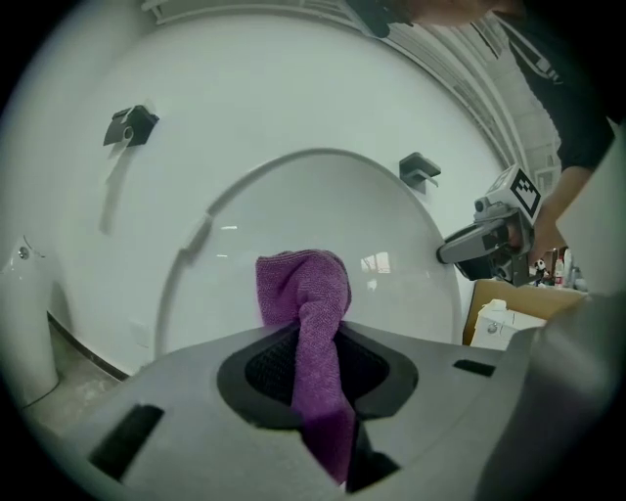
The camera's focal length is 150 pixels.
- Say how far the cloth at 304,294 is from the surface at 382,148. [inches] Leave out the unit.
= 25
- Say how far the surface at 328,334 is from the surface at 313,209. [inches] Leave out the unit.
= 5
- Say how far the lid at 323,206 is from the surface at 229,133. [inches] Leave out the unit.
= 18
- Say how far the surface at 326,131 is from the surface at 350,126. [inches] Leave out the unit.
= 4
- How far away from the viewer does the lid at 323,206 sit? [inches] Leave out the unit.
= 6
